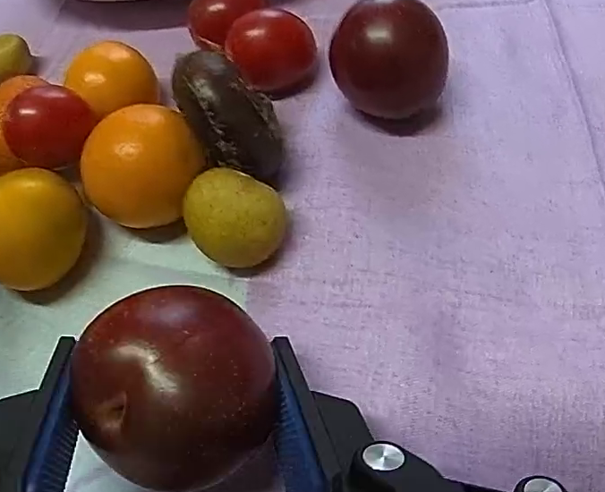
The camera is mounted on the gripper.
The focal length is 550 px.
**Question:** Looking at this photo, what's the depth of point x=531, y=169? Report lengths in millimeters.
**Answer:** about 155 millimeters

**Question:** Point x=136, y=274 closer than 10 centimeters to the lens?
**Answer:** no

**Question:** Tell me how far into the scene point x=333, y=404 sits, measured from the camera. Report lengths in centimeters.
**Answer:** about 9.8 centimeters

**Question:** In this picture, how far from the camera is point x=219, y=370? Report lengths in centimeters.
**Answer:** about 9.5 centimeters

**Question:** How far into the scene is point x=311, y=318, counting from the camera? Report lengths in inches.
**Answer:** about 5.6 inches

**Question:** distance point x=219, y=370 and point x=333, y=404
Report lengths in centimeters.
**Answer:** about 2.2 centimeters

